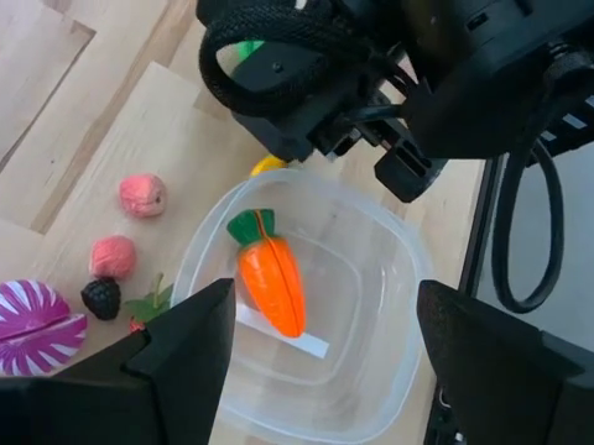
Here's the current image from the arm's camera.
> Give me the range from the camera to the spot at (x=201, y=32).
333 millimeters.
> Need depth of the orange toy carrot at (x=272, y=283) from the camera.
265 millimeters.
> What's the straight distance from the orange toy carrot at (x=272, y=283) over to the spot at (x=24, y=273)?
160 millimeters.
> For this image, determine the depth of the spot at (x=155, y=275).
279 millimeters.
